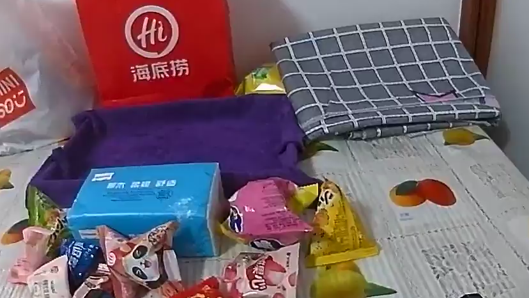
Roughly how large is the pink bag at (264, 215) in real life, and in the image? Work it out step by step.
Actual span ≈ 6.5 cm
Edges: (257, 180), (272, 248)
Apparent span = √((272 - 257)² + (248 - 180)²) = 70 px
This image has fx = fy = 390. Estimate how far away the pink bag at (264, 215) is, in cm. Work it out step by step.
Distance from the camera = focal length × actual span / apparent span = 390 × 6.5 / 70 = 36.2 cm
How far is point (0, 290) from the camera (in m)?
0.341
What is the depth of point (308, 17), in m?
0.664
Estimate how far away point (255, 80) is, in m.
0.620
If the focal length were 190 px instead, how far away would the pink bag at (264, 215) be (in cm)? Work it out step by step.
Distance from the camera = focal length × actual span / apparent span = 190 × 6.5 / 70 = 17.6 cm
